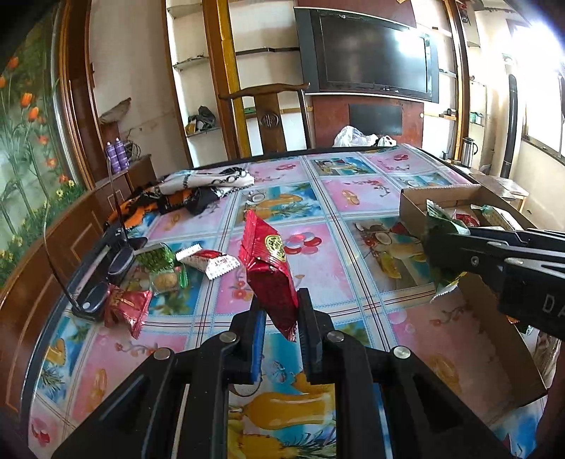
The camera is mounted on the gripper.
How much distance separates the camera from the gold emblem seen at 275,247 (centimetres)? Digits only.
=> 9.2
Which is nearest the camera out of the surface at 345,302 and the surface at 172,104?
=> surface at 345,302
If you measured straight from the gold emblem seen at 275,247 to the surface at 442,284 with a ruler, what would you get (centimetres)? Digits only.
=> 9.7
